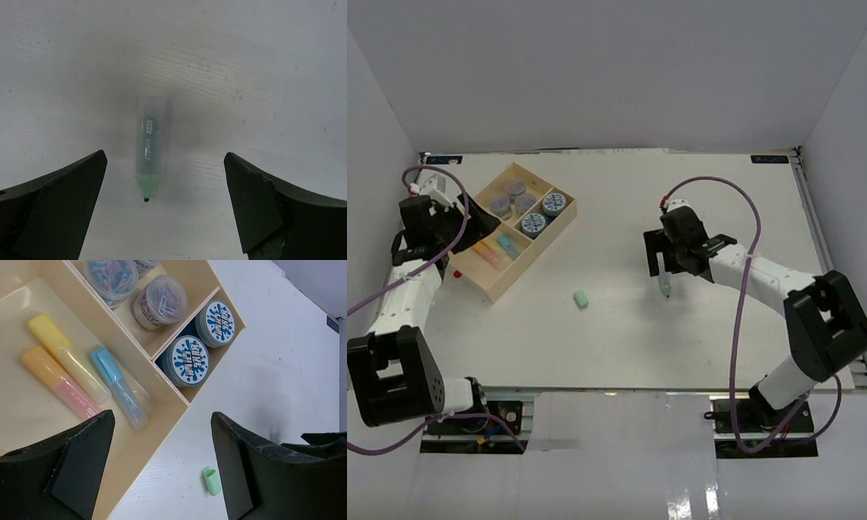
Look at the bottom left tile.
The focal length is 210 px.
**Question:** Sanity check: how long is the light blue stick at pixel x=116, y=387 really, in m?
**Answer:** Looks like 0.117 meters.

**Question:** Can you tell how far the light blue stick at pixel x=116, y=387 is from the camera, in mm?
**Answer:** Roughly 268 millimeters.

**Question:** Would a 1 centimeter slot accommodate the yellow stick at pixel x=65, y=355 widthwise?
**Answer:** no

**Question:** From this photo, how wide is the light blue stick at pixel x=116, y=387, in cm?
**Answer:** Probably around 2.3 centimeters.

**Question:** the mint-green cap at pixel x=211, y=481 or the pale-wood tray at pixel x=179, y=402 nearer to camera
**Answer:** Should be the pale-wood tray.

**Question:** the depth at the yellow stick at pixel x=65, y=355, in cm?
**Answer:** Around 23.6 centimeters.

